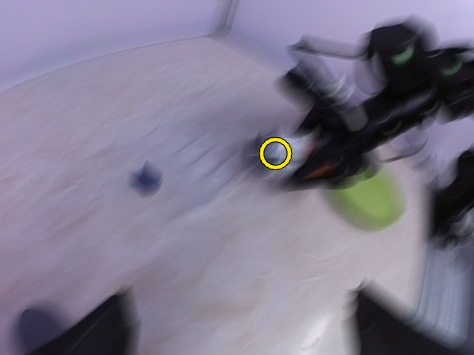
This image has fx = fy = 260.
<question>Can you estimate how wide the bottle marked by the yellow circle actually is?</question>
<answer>6.9 cm</answer>
